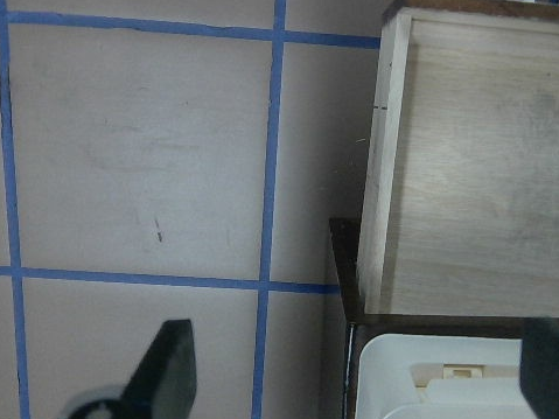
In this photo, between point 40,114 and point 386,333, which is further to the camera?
point 40,114

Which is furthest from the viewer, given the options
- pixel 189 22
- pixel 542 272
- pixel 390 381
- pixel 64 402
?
pixel 64 402

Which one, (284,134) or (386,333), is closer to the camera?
(386,333)

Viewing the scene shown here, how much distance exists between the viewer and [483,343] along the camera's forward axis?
0.307 meters

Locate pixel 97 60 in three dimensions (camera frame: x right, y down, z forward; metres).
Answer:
(-0.161, -0.132, 0.491)

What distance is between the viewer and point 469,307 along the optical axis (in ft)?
1.295

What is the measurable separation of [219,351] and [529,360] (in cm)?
46.0

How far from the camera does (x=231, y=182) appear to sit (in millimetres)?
516

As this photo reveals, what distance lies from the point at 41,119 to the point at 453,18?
0.377 m

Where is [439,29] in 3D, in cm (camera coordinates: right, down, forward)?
(10.0, -11.2, 33.1)

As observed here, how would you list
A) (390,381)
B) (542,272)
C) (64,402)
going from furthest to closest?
(64,402) > (542,272) > (390,381)

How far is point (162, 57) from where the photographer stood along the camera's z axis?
487 mm

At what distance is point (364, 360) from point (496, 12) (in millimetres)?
210

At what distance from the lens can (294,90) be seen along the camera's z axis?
19.26 inches

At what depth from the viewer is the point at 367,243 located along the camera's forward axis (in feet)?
1.186

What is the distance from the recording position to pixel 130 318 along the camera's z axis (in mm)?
559

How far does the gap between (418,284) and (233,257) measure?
0.669 feet

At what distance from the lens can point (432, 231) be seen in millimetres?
384

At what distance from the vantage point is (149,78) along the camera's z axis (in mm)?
493

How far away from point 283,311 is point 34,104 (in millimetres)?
301

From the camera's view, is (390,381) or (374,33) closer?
(390,381)

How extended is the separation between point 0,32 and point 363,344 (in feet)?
1.347

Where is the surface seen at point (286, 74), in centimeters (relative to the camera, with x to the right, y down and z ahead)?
(0.6, -12.1, 48.6)
